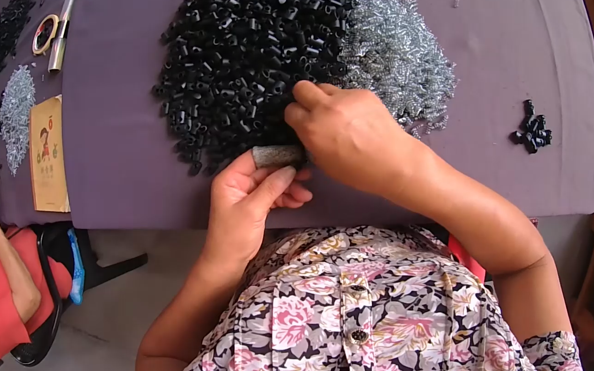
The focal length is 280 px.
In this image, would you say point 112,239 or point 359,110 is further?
point 112,239

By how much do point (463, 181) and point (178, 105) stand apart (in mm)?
320

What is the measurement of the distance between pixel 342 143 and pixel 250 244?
0.13 m

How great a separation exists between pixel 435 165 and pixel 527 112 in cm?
21.0

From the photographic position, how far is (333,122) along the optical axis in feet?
0.73

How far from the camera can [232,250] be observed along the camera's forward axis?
255mm

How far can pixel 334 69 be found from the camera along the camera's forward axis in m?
0.26

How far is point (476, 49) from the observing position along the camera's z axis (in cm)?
26.6

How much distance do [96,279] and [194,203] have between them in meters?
0.73

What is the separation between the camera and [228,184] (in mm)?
264

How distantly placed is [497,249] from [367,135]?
0.17 meters

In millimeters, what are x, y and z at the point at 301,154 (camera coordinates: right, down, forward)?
(5, -31, 278)

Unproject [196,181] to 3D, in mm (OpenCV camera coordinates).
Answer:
(-124, -7, 330)

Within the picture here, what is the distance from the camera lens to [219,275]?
259mm

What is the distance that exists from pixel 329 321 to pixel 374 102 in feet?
0.59

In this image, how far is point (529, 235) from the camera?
0.21 meters

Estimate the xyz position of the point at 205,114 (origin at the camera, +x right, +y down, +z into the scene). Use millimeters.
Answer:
(-105, -83, 307)

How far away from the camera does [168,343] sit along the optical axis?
0.879ft

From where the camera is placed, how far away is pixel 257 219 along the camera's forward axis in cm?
25.7
